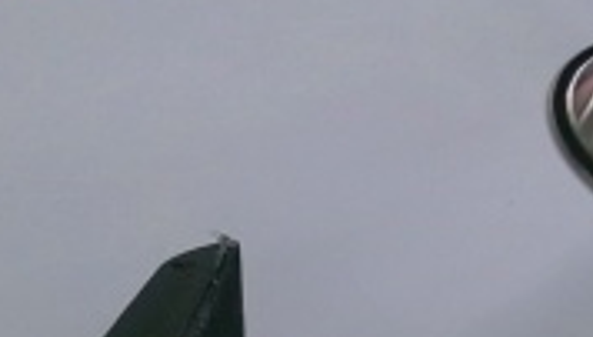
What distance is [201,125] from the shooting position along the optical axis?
29.3 cm

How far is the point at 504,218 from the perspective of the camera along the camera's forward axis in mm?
253

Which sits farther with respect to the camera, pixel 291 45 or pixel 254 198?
pixel 291 45

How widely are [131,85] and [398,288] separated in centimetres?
14.9

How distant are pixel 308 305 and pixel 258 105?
10.4 centimetres

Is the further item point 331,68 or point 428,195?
point 331,68

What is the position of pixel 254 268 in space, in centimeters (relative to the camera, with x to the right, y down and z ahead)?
(-1.3, 3.3, 23.8)

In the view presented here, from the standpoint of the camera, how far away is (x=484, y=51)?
0.33 m

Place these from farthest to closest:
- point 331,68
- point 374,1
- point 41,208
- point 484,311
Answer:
1. point 374,1
2. point 331,68
3. point 41,208
4. point 484,311

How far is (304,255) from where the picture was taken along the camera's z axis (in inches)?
9.51

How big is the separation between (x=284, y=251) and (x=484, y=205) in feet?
0.25

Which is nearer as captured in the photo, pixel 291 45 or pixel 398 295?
pixel 398 295

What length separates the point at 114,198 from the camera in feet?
0.87

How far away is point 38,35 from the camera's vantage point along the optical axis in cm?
34.2

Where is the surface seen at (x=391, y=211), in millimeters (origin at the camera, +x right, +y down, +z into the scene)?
(34, 16, 256)

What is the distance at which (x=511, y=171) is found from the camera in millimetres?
271

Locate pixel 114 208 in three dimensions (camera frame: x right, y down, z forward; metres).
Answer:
(-0.063, 0.015, 0.260)

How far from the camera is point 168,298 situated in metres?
0.09

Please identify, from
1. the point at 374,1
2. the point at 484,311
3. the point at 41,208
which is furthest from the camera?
the point at 374,1

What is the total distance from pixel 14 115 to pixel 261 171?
10.4 centimetres

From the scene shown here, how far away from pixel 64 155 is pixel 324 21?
136mm

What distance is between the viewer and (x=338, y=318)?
0.22 m

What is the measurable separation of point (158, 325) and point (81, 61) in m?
0.27
